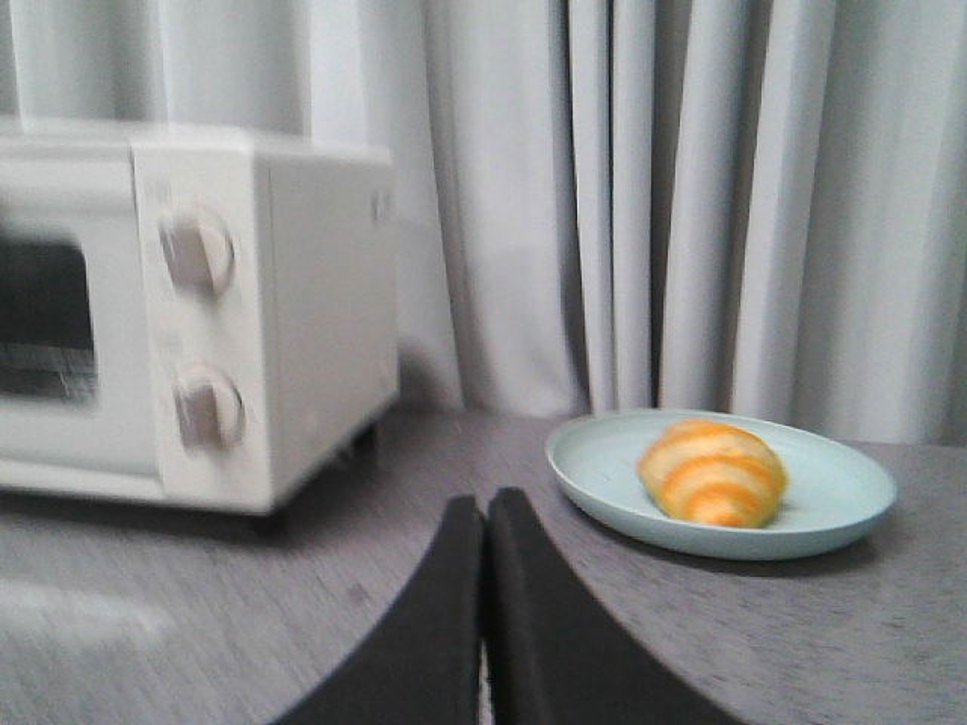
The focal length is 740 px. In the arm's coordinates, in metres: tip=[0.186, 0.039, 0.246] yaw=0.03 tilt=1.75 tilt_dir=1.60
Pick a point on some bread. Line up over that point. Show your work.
Bread: pixel (713, 473)
Spot straight below the gripper: below the picture
Error right in the picture ≈ 0.126 m
Error up in the picture ≈ 0.281 m
Picture right, in the arm's axes = (cos(yaw), sin(yaw)) = (cos(0.03), sin(0.03)) = (1.000, 0.030)
Picture up, in the arm's axes = (-sin(yaw), cos(yaw)) = (-0.030, 1.000)
Move = error right × picture right + error up × picture up = 0.126 × (1.000, 0.030) + 0.281 × (-0.030, 1.000) = (0.118, 0.285) m
Goal = tip + move = (0.186, 0.039) + (0.118, 0.285) = (0.304, 0.324) m
Length of the move = √(0.118² + 0.285²) = 0.308 m
Already lined up (within 0.02 m)? 0.308 ≥ 0.02, so no
